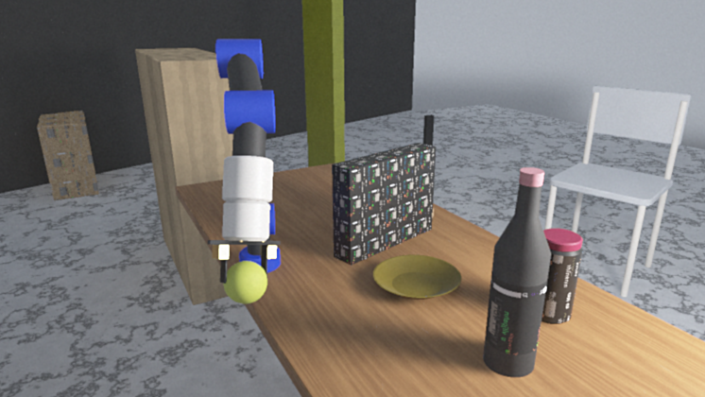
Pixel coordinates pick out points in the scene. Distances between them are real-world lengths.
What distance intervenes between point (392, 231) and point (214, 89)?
112.2cm

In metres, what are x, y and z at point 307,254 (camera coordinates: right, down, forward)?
(-0.098, 0.123, 1.092)

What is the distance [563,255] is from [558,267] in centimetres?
2.2

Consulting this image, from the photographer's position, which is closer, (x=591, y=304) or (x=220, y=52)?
(x=220, y=52)

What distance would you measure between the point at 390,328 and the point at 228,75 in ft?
1.60

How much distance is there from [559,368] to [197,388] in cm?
130.1

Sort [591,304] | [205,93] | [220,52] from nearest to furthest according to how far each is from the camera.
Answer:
1. [220,52]
2. [591,304]
3. [205,93]

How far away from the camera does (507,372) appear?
711mm

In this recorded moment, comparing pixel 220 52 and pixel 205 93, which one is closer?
pixel 220 52

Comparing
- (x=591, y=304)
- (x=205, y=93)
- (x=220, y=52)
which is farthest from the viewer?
(x=205, y=93)

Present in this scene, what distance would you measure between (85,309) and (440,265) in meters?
1.75

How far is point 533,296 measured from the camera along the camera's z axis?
0.67 m

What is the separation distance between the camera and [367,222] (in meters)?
1.04

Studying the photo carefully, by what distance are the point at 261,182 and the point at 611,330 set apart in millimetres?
622

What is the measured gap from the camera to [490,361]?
726 millimetres

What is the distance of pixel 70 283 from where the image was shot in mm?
2339

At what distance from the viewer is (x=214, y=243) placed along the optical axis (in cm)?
69.1

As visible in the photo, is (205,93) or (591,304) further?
(205,93)

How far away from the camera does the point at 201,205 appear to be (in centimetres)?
138.2

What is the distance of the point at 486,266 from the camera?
1034mm

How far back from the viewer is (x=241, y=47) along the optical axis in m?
0.80

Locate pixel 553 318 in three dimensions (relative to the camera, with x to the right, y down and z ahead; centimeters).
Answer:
(33.8, 20.1, 82.3)

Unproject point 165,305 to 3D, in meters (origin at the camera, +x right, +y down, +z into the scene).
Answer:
(-0.792, 0.456, 2.146)
